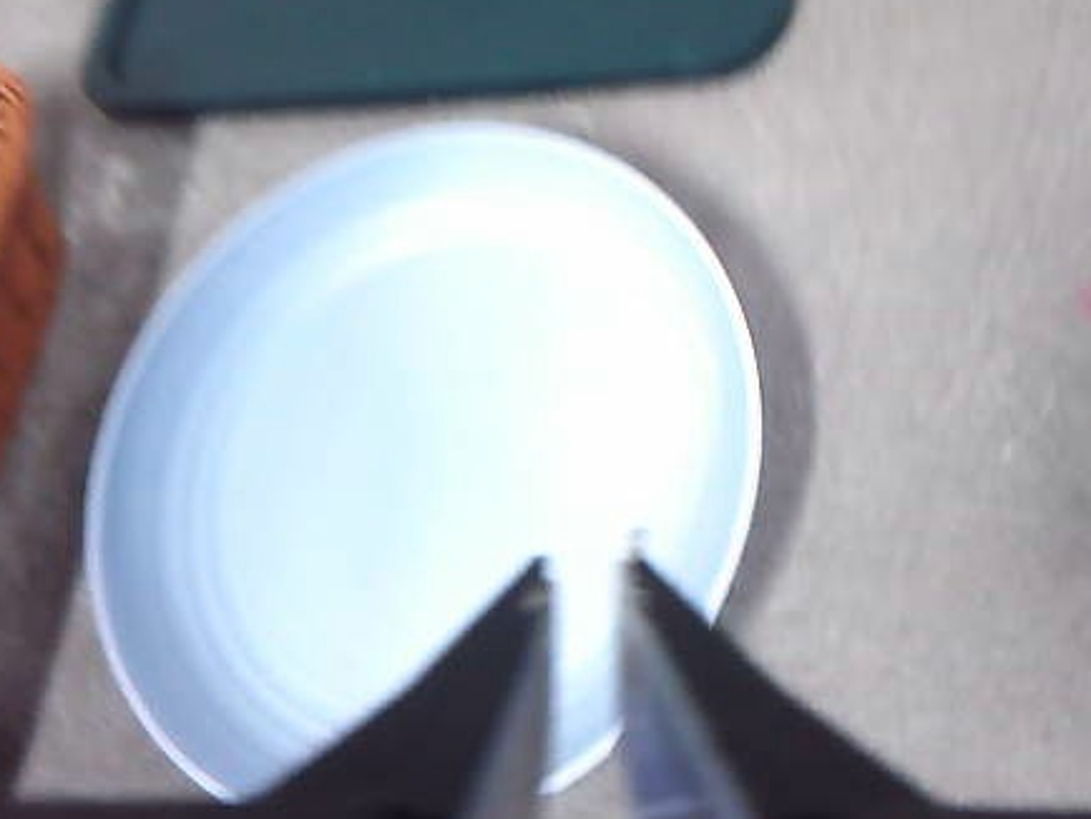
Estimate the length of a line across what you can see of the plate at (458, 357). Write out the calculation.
Real size ≈ 19.4 cm
Edge pixels: (94, 467), (757, 450)
Size in pixels = √((757 - 94)² + (467 - 450)²) = 663 px
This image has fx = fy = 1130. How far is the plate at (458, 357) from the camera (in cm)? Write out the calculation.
Depth = focal length × real size / size in pixels = 1130 × 19.4 / 663 = 33.1 cm
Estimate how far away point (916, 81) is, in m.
0.327
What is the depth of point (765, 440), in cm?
30.6
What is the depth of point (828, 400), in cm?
30.4
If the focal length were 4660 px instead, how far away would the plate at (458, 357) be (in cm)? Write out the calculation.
Depth = focal length × real size / size in pixels = 4660 × 19.4 / 663 = 136.4 cm
